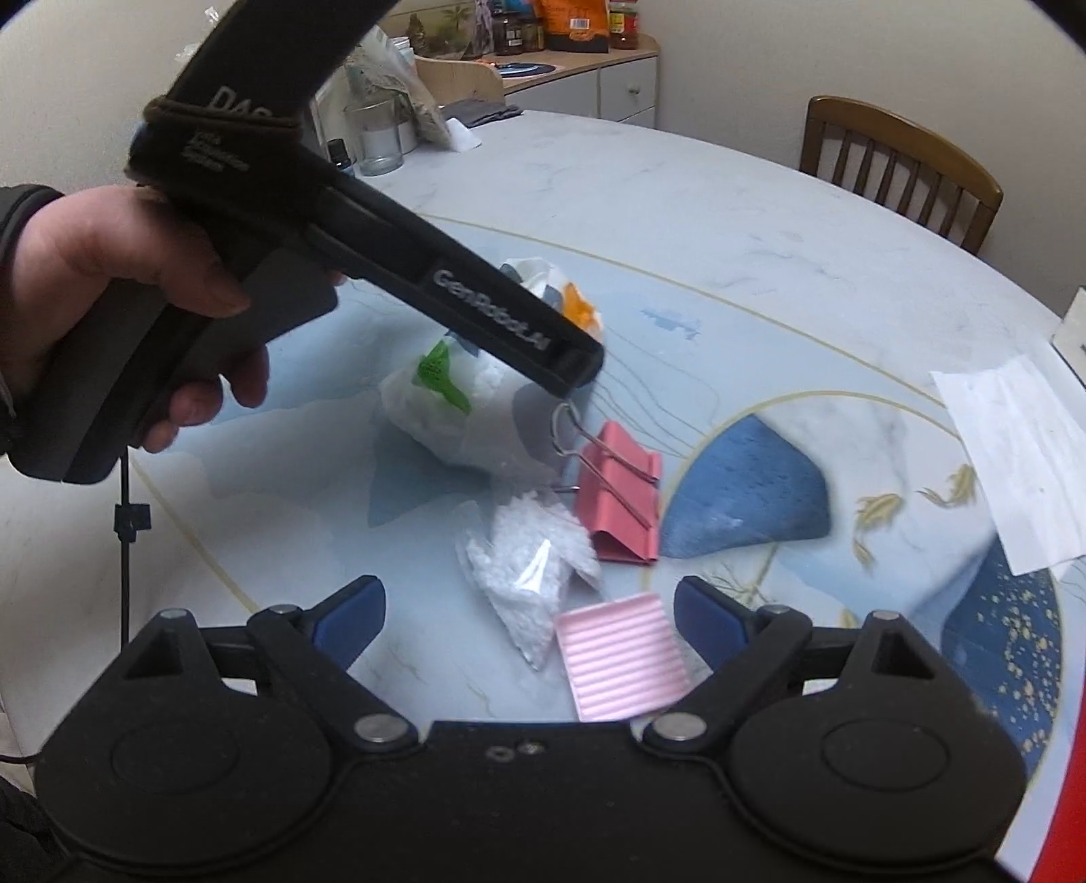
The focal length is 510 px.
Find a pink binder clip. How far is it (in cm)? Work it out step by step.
Pixel: (622, 493)
Edge pixels: (602, 559), (607, 422)
Size in pixels = sqrt((607 - 602)**2 + (559 - 422)**2) = 137 px
True size ~ 5.5 cm
Depth = focal length * true size / size in pixels = 510 * 5.5 / 137 = 20.5 cm
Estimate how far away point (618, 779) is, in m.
0.049
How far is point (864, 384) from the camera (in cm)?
24.5
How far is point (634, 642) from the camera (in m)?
0.172
